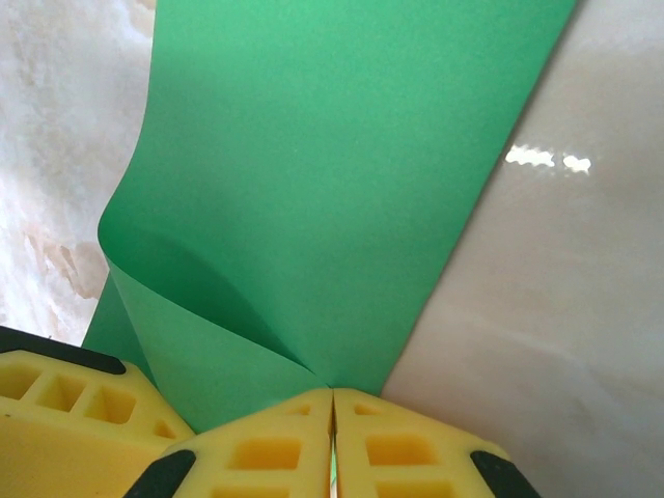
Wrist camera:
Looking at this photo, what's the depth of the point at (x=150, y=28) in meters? 0.104
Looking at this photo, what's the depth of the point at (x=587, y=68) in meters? 0.054
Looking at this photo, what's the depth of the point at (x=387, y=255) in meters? 0.079
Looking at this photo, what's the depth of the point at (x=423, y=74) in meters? 0.067
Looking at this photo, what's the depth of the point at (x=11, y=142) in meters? 0.177
